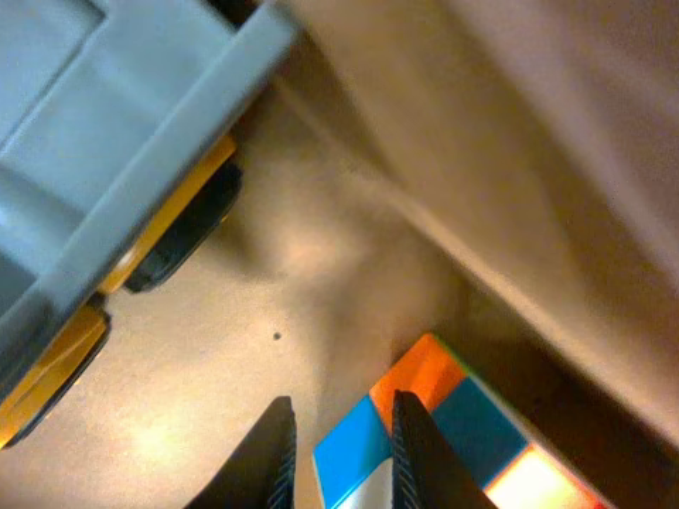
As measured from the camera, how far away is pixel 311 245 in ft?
0.38

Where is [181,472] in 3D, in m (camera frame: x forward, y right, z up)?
(0.127, -0.044, -0.061)

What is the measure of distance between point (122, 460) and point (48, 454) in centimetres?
1.8

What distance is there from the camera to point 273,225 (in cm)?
11.4

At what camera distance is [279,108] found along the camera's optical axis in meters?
0.11

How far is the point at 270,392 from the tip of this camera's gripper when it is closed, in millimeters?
36

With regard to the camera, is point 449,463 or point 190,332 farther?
point 190,332

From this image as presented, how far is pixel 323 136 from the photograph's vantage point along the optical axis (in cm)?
10.9

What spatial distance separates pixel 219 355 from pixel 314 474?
0.05 meters

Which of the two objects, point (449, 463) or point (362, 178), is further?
point (362, 178)

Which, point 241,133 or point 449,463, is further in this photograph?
point 241,133

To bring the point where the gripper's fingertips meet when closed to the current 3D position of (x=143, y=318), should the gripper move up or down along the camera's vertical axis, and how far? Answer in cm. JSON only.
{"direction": "up", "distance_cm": 1.8}

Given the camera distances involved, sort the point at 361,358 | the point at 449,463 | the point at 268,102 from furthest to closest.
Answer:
the point at 361,358, the point at 268,102, the point at 449,463

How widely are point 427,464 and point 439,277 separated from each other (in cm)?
5.9

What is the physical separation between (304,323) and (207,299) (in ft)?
0.09

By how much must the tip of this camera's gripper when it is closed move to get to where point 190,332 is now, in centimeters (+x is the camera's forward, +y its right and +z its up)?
(2.2, -3.6, 1.4)

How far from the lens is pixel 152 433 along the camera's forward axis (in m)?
0.12

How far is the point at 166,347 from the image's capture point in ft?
0.38

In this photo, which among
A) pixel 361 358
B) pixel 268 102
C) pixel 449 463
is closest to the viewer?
pixel 449 463

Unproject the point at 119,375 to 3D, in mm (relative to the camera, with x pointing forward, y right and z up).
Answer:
(116, -56, -31)

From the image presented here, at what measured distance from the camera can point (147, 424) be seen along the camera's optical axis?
0.12 metres

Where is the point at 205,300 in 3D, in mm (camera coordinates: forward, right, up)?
(116, -34, -12)

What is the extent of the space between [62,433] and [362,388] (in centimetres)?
8.0

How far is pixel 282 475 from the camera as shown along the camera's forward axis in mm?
78

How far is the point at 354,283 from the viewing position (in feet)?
0.39

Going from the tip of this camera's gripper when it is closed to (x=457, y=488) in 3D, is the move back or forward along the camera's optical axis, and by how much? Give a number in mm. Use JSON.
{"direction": "back", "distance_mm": 35}

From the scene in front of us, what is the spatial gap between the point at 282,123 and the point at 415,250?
0.04 m
